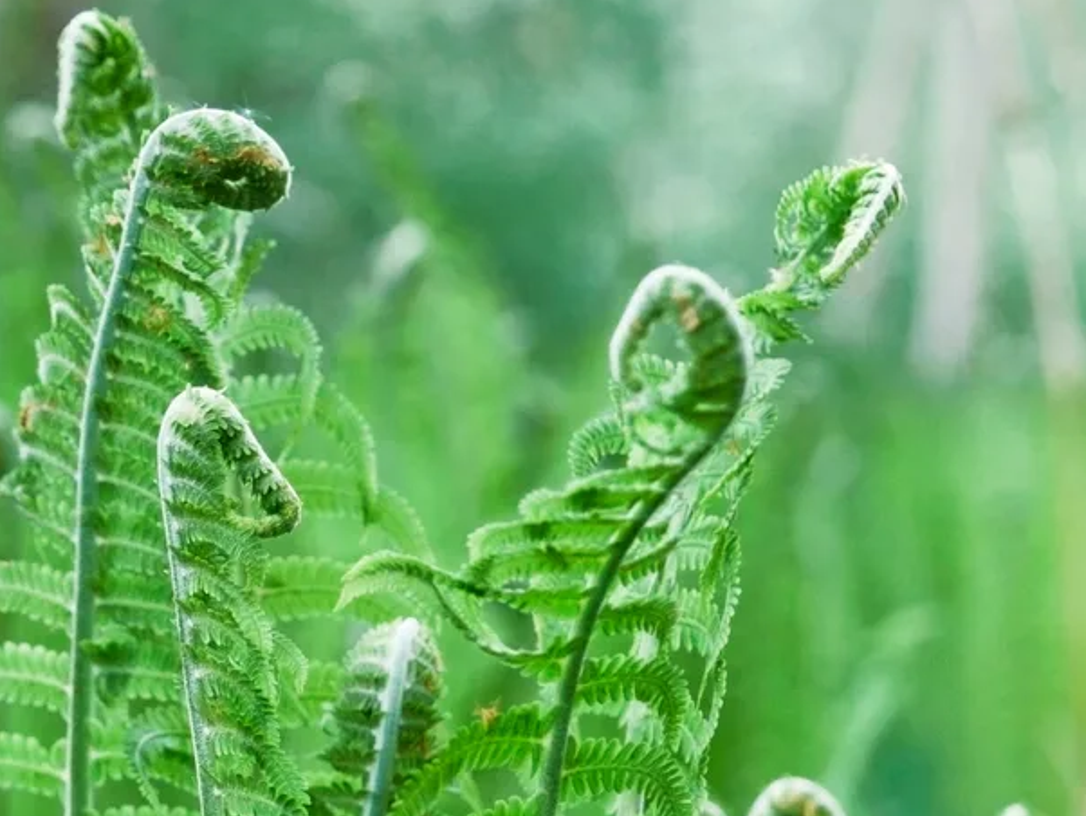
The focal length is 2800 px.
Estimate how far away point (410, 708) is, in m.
0.747
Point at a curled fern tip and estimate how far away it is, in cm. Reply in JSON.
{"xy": [219, 161], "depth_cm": 70.3}
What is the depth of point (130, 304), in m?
0.737
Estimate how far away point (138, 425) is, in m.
0.749
